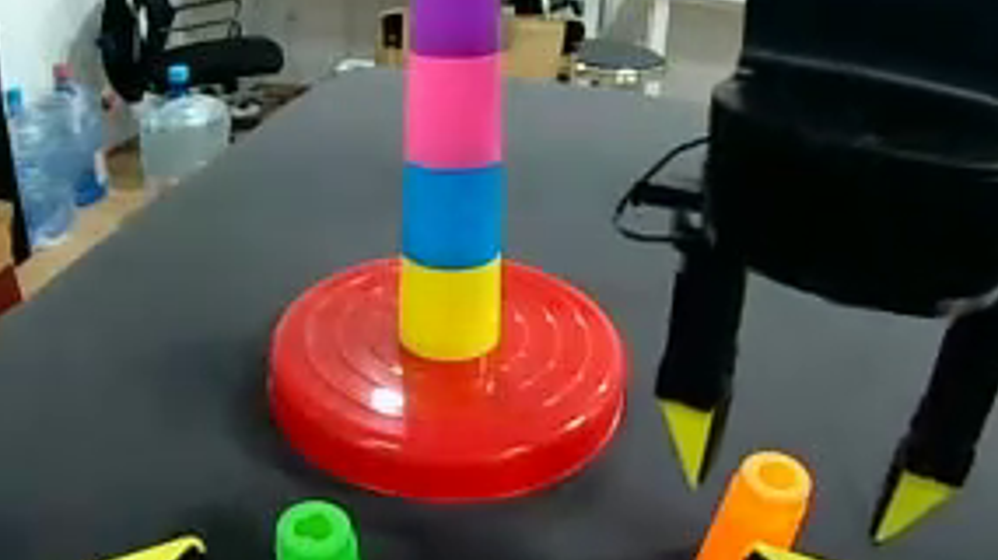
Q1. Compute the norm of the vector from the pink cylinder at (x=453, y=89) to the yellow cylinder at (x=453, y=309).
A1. About 0.096 meters, straight-line.

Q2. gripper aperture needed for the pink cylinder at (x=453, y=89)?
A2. It measures about 0.037 meters.

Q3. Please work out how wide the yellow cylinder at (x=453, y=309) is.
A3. Roughly 0.044 meters.

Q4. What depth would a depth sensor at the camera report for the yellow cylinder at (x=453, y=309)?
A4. About 0.321 meters.

